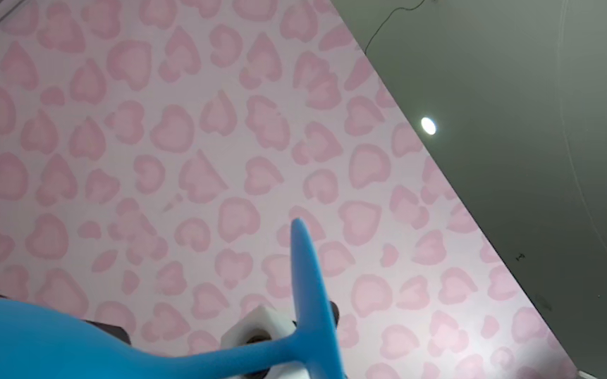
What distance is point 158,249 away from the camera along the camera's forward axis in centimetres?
75.7

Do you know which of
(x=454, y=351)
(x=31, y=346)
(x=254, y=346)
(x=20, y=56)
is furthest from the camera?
(x=454, y=351)

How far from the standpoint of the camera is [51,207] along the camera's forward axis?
724 millimetres

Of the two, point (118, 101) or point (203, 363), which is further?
point (118, 101)

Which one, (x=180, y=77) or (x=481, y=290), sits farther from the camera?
(x=481, y=290)

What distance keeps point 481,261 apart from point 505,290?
6.4 cm

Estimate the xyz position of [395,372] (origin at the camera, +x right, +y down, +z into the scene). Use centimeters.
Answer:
(15.5, 29.8, 81.6)

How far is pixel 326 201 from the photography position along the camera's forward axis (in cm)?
81.2

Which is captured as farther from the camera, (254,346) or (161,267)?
(161,267)

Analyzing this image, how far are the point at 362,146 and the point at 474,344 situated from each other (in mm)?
370

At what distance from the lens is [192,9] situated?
30.49 inches

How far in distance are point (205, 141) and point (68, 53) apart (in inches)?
9.76

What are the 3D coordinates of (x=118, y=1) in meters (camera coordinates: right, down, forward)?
(-0.292, -0.270, 0.752)

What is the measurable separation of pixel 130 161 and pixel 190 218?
0.428ft

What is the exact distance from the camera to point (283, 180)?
800mm

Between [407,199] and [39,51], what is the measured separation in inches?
24.91

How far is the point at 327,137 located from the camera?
815 mm

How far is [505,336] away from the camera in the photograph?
84.6cm

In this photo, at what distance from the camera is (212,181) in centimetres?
77.7

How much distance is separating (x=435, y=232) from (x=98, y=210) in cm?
56.3

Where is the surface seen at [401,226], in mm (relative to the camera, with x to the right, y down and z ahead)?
(157, 63, 833)

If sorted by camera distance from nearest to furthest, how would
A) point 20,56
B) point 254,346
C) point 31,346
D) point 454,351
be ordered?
point 31,346 → point 254,346 → point 20,56 → point 454,351

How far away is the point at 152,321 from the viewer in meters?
0.75
